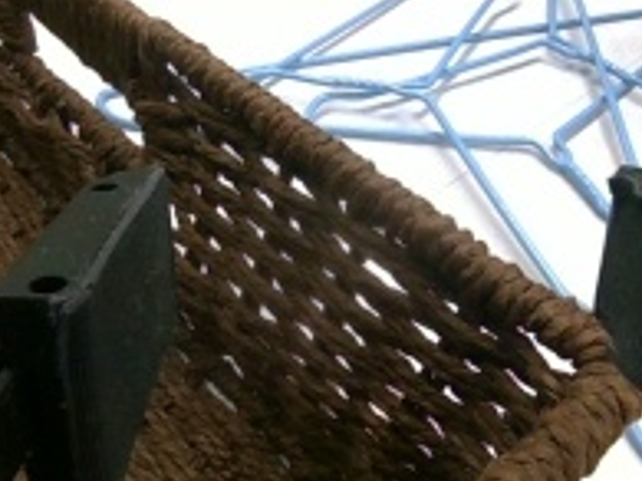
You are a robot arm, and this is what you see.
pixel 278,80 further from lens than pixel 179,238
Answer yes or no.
Yes
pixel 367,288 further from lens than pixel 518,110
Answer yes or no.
No
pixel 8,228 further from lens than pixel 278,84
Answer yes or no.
No
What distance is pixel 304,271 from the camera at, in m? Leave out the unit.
0.177
